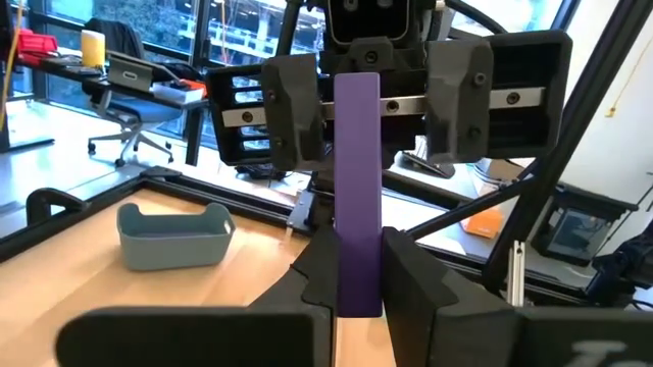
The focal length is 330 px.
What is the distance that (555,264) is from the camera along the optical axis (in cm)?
300.9

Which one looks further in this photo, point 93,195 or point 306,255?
point 93,195

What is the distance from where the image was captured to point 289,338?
35 millimetres

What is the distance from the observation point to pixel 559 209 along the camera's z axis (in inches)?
120.84

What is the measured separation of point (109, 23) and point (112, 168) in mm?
1122

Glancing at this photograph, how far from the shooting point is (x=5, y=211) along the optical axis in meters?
1.76

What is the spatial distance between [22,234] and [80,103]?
364.9 centimetres

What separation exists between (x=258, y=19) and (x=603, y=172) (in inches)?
133.13

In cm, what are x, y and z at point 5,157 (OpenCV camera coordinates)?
(-225.9, -20.4, 227.9)

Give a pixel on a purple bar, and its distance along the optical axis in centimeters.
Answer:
[356,174], 10.3 centimeters

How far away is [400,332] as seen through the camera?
79 millimetres

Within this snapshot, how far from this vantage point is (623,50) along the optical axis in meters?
0.50

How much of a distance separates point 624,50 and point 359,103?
2.029 feet

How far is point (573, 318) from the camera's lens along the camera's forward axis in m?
0.04

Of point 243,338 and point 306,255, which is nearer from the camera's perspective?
point 243,338

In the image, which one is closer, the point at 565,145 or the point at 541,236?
the point at 565,145

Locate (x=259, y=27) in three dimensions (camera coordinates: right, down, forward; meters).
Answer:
(-0.672, -1.534, 3.148)

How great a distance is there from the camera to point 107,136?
281.1cm
